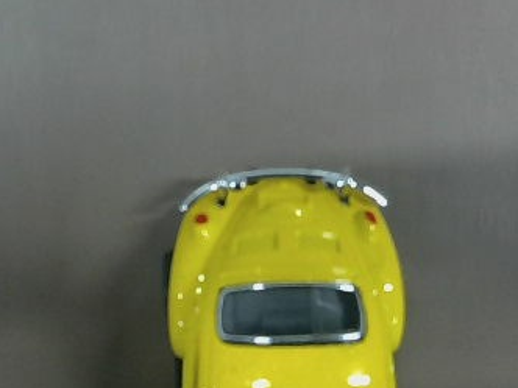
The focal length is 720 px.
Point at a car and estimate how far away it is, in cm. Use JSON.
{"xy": [283, 275], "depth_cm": 13.4}
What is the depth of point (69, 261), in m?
0.159
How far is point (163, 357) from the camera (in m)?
0.163
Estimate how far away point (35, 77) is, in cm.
15.2
